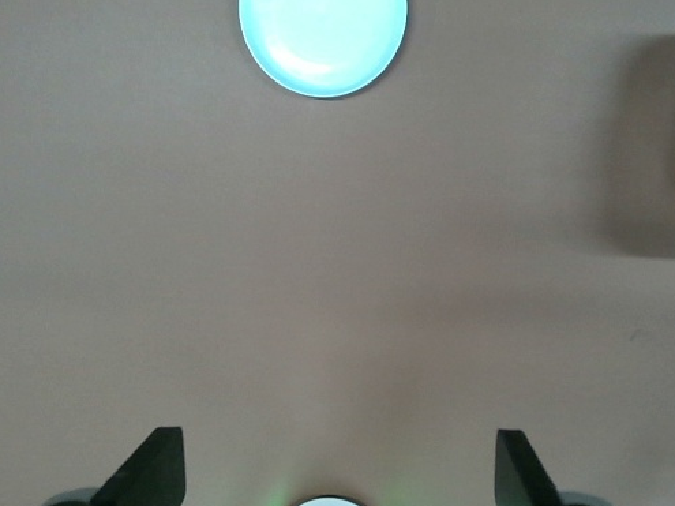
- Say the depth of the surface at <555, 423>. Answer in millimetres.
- 691 millimetres.
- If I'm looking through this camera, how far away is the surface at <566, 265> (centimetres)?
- 64.1 centimetres.
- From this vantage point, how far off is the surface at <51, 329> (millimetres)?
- 720 millimetres.
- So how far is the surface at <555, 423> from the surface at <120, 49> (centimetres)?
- 72.0 centimetres.
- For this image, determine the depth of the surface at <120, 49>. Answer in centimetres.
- 63.0 centimetres.
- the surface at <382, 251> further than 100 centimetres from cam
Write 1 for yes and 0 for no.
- 0
